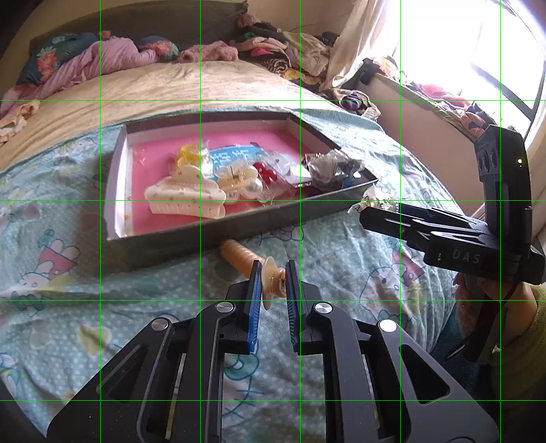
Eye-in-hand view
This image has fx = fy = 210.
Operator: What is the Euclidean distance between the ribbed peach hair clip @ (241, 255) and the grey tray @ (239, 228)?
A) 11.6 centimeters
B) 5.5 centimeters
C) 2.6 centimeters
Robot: C) 2.6 centimeters
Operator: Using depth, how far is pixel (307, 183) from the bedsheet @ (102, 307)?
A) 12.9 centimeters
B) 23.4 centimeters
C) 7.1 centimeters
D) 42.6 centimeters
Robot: B) 23.4 centimeters
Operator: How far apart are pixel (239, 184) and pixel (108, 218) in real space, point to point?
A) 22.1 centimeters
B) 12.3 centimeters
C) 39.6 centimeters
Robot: B) 12.3 centimeters
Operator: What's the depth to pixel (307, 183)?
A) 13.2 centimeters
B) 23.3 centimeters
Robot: B) 23.3 centimeters
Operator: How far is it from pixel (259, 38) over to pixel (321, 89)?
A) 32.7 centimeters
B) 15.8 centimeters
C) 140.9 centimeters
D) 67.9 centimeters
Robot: D) 67.9 centimeters
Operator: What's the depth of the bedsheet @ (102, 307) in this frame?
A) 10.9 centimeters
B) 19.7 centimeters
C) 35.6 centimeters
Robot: A) 10.9 centimeters
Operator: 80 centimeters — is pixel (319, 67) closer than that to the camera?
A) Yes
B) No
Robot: B) No
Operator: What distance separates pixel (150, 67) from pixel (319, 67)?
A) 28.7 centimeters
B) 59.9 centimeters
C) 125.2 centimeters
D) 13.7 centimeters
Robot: C) 125.2 centimeters
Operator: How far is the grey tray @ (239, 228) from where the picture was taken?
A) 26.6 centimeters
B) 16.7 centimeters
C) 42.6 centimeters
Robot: B) 16.7 centimeters
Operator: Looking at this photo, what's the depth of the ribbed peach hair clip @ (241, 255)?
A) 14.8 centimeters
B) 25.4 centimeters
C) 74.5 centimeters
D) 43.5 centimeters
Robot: A) 14.8 centimeters
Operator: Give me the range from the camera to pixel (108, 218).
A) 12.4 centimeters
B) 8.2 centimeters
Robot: A) 12.4 centimeters
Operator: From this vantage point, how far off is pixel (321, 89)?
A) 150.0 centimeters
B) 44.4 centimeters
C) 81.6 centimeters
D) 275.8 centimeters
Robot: A) 150.0 centimeters
